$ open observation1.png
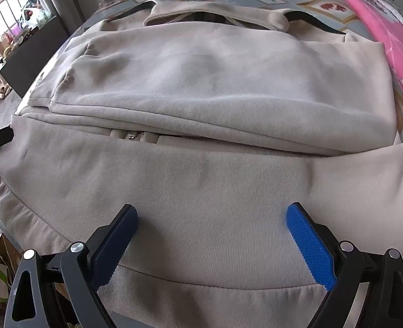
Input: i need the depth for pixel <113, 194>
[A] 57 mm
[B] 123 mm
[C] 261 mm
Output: B
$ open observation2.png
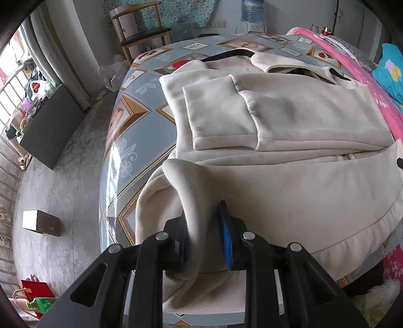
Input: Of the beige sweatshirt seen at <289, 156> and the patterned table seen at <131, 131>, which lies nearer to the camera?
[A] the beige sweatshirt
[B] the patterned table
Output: A
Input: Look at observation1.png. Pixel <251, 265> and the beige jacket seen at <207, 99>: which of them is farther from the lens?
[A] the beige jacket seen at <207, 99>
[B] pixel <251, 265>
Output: A
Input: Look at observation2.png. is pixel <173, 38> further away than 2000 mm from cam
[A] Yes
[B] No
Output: B
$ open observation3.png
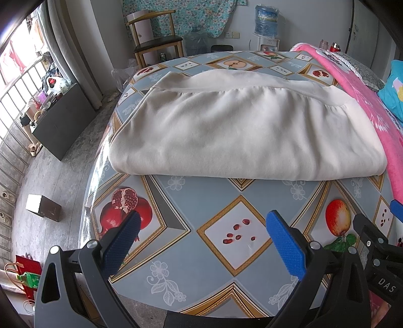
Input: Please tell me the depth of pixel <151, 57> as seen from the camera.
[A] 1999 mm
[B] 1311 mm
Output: B
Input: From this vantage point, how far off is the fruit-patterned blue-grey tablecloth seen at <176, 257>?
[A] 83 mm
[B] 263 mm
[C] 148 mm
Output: C
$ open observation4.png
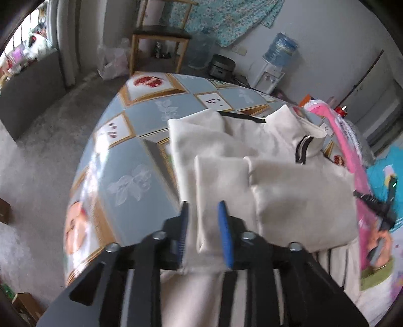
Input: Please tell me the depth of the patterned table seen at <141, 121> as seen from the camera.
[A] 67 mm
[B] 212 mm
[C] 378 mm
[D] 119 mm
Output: B
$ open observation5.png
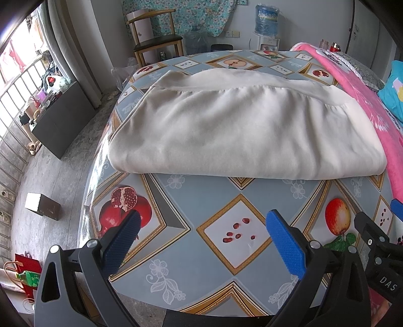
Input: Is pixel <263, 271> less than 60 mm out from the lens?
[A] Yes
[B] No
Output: B
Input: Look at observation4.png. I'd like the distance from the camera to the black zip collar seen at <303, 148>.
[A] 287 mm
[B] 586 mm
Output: A
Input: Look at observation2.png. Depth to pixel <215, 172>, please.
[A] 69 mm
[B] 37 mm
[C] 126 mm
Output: C
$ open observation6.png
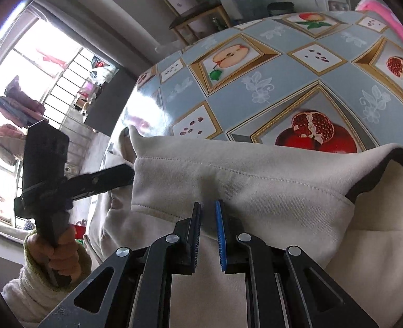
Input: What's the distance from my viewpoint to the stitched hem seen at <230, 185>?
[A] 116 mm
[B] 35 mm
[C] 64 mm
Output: A
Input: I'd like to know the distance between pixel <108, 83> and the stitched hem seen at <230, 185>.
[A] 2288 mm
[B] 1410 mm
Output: B
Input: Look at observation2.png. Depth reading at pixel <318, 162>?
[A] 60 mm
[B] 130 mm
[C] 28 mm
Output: B
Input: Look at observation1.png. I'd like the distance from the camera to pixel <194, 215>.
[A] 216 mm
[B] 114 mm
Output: B
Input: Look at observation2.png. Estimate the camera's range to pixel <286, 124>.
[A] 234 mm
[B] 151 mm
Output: B
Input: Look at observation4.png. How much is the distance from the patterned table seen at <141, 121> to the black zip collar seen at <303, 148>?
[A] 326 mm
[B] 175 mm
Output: A
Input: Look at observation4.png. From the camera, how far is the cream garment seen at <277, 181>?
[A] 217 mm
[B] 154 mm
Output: A
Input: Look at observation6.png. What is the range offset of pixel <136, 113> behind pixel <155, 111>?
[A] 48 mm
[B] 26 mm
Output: A
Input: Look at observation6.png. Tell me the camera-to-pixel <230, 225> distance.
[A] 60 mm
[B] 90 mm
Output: B
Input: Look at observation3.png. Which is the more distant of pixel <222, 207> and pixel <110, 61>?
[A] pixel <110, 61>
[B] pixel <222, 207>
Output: A
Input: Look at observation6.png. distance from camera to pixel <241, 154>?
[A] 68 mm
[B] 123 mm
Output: B
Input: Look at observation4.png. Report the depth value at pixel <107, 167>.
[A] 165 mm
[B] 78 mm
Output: A
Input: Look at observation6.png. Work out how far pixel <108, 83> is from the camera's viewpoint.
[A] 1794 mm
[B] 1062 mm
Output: B
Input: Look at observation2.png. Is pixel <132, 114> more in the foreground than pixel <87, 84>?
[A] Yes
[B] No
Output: A
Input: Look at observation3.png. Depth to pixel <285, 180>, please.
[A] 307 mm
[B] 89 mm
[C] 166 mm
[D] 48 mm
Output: C
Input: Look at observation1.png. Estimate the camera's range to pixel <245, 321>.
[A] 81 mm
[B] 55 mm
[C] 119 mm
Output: A
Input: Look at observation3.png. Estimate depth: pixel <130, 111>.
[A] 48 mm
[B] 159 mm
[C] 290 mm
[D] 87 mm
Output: C
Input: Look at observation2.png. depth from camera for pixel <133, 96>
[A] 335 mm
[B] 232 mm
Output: B
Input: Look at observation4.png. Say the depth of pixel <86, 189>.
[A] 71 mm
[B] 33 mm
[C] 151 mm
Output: C
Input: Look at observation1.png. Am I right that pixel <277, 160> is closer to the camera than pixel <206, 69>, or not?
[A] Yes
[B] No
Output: A
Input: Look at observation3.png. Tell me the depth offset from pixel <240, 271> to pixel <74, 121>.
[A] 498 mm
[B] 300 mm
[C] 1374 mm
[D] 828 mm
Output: D
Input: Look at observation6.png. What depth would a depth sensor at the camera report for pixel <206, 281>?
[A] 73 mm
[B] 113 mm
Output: B
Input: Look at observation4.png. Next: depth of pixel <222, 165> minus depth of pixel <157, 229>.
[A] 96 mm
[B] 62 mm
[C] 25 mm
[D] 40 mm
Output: D
